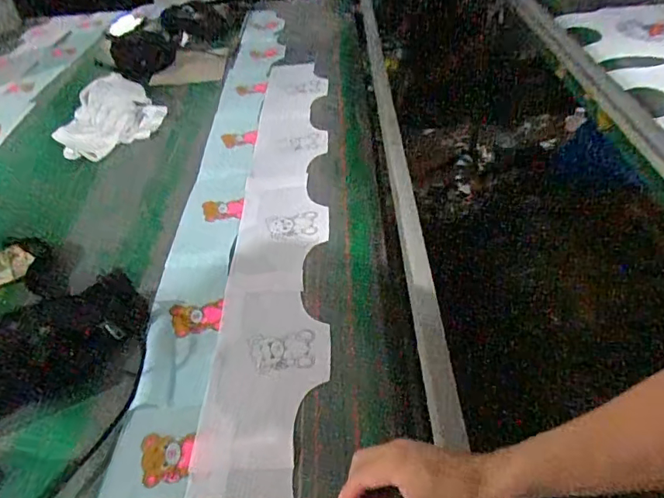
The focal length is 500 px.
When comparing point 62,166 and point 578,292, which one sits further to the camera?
point 62,166

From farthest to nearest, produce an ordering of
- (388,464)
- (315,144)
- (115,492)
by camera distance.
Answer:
1. (315,144)
2. (115,492)
3. (388,464)

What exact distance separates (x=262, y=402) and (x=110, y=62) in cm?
120.2

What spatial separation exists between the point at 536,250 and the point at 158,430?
66.1 centimetres

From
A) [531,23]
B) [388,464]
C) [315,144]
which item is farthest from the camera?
[531,23]

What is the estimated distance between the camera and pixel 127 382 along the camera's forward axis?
62.5 cm

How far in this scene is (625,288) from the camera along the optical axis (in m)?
0.827

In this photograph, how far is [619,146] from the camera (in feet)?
2.942

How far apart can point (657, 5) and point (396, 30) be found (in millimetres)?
911

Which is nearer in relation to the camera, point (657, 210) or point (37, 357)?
point (37, 357)

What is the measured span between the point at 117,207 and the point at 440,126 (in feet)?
4.934

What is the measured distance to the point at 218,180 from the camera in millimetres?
927

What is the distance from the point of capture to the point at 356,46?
1.614m

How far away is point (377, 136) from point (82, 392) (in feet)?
2.299

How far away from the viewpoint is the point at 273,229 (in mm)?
848

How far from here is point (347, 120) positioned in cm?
107.2

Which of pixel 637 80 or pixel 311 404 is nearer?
pixel 311 404

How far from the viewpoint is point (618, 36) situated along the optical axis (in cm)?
125.2

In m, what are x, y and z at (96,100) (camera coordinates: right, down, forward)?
(-0.524, -0.331, 1.123)

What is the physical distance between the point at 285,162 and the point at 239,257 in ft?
0.893

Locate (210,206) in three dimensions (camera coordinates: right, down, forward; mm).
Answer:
(-214, -75, 890)

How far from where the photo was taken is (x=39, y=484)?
545 millimetres

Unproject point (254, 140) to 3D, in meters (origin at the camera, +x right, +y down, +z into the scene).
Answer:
(-0.165, -0.231, 1.068)
